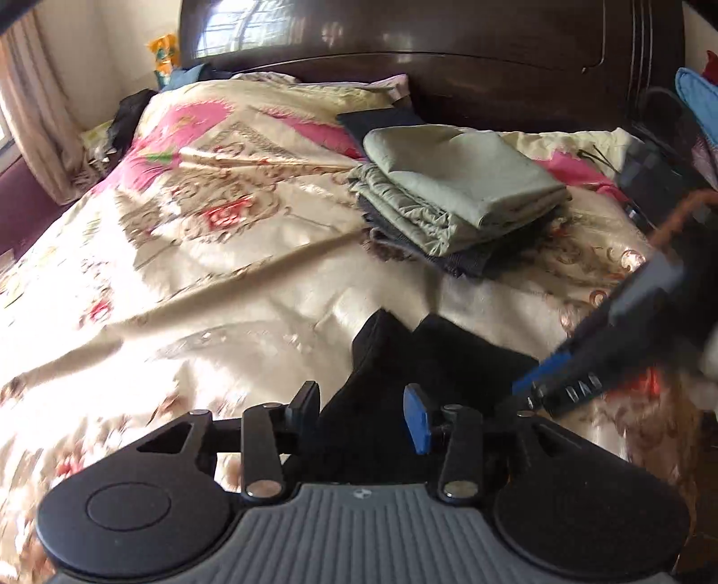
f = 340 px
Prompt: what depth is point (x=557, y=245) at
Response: 33.4 centimetres

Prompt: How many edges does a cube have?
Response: A cube has 12 edges.

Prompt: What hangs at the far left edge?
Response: A light-coloured curtain

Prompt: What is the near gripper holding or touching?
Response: It has a black piece of cloth at its fingers.

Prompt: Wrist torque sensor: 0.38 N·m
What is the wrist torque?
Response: 0.38 N·m

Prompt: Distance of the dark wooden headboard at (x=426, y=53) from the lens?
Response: 52.6 centimetres

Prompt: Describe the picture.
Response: A gripper reaches over a bed with a floral cover, where a dark cloth and a stack of folded fabric lie, while another gripper comes in from the right.

